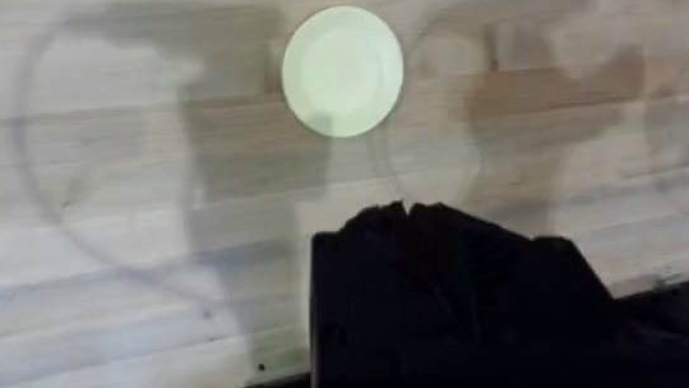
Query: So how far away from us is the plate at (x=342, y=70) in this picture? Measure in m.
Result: 0.422 meters from the camera.
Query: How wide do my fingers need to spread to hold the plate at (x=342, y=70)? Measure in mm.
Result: About 116 millimeters, judging by the image.
